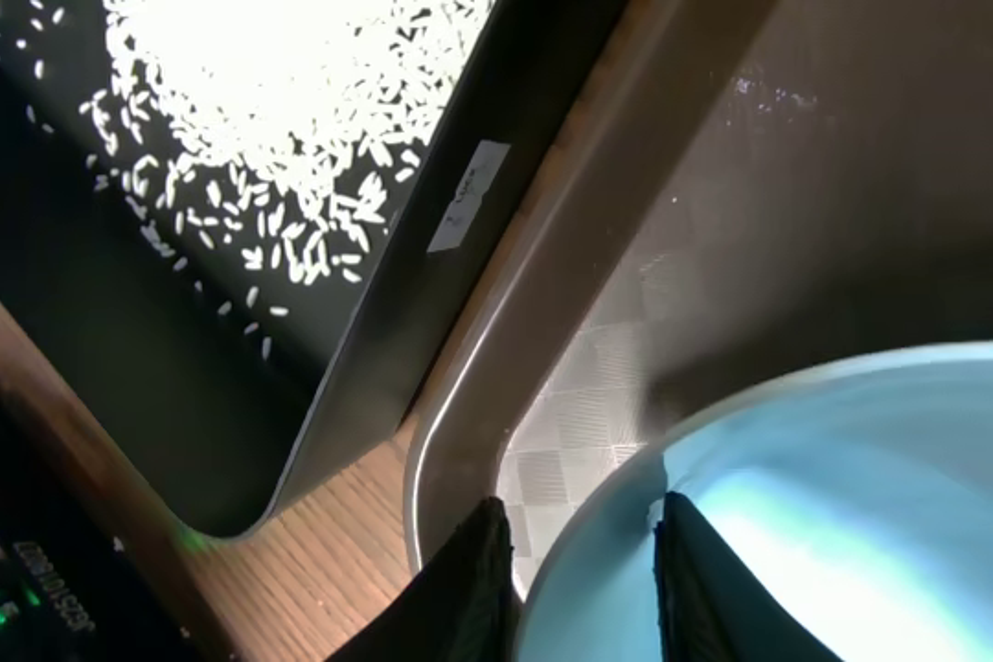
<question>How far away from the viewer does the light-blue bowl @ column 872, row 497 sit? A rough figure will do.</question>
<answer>0.10 m</answer>
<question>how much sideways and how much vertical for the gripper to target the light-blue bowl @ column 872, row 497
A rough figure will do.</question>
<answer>0.05 m to the right, 0.00 m up</answer>
